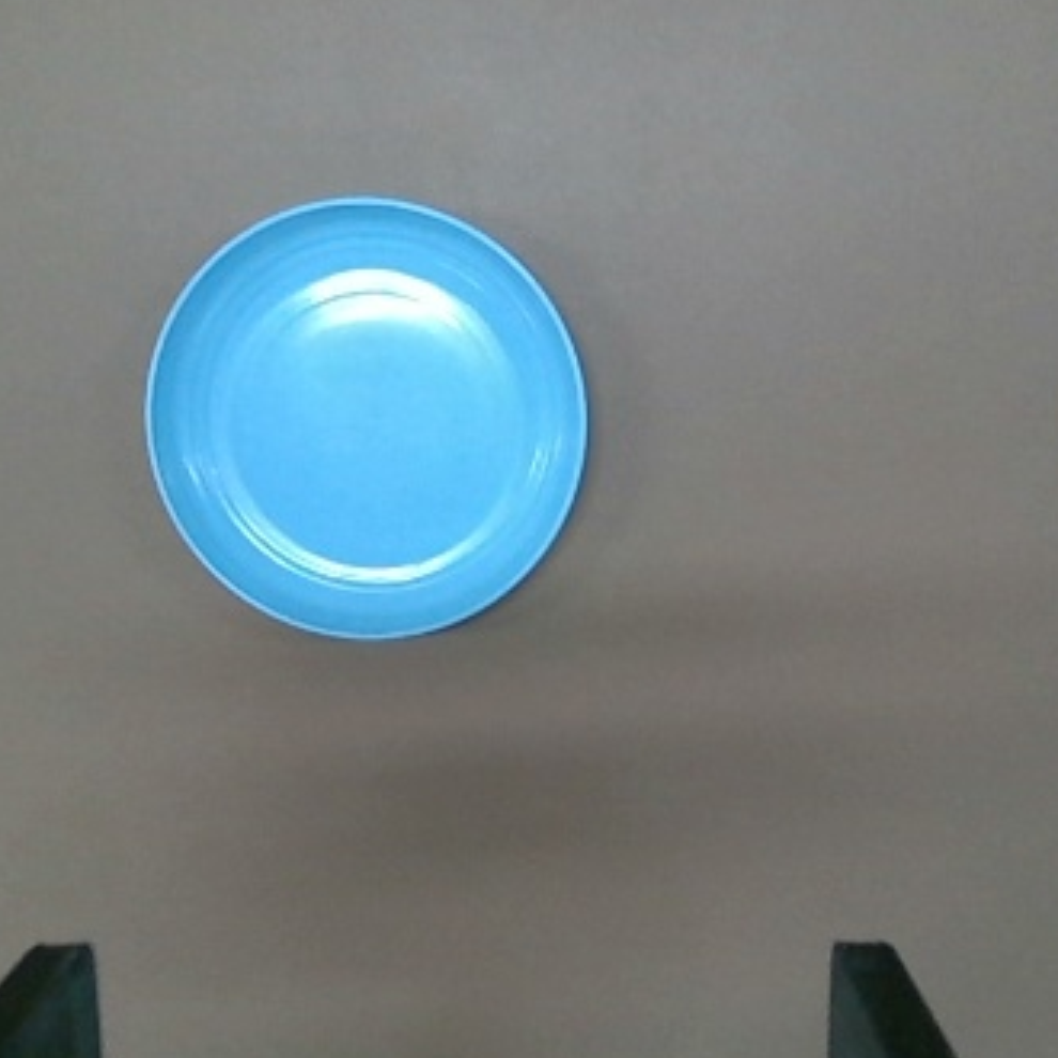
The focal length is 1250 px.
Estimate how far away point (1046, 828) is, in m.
0.602
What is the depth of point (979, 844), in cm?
60.3
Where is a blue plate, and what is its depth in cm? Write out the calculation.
Location: (367, 389)
Edge pixels: (149, 418), (585, 418)
Apparent span = 585 − 149 = 436 px
Real span ≈ 19.7 cm
Distance = focal length × real span / apparent span = 1250 × 19.7 / 436 = 56.5 cm
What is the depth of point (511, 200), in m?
0.565
